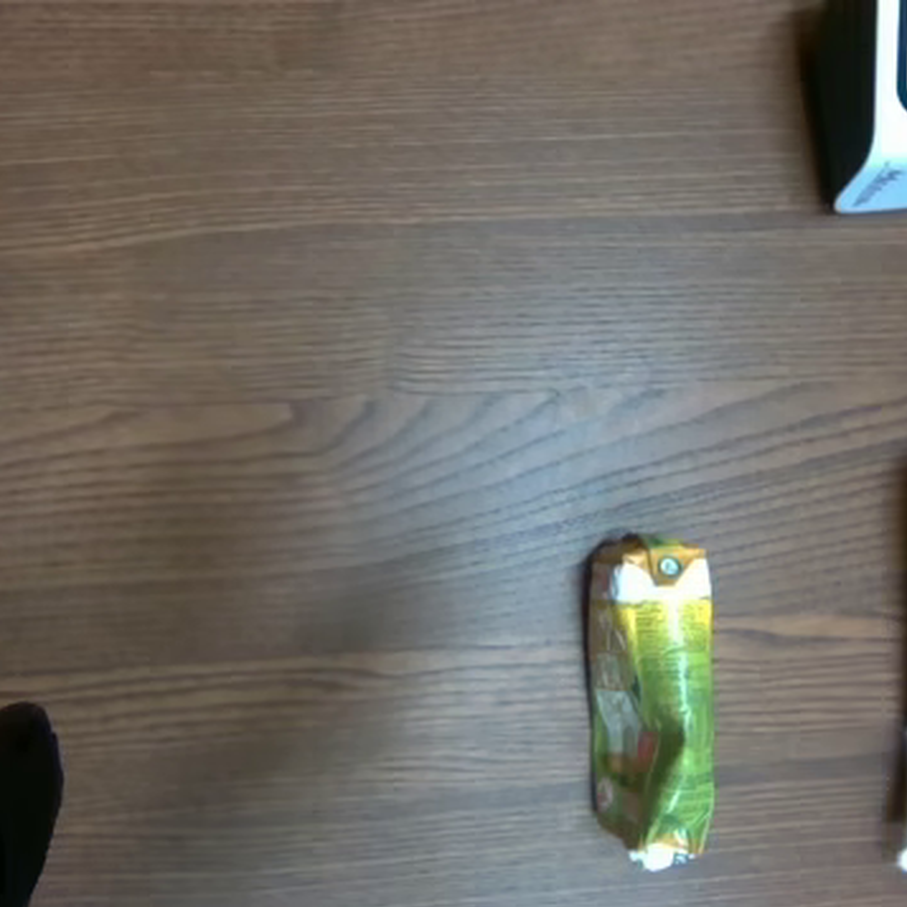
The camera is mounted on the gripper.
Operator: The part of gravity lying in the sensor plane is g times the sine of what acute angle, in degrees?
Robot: 7
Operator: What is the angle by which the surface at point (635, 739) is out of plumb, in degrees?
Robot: 19
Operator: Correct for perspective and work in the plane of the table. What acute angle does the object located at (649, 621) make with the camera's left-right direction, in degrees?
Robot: 89
